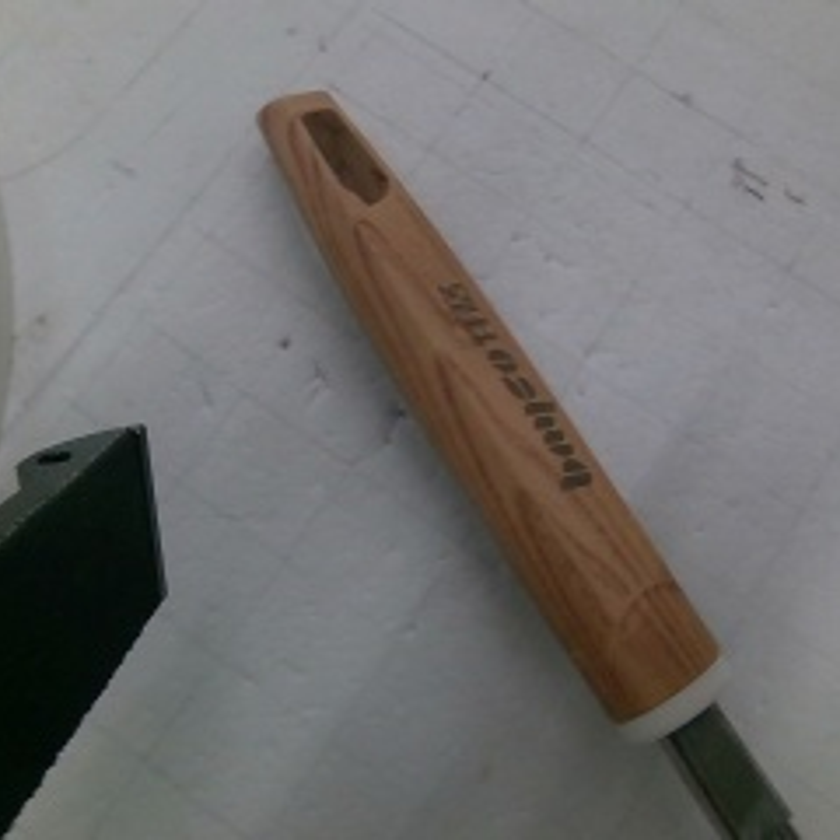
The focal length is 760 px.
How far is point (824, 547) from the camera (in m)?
0.136
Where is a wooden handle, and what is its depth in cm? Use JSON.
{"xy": [579, 547], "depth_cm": 11.1}
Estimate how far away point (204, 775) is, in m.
0.124
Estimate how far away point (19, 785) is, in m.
0.066
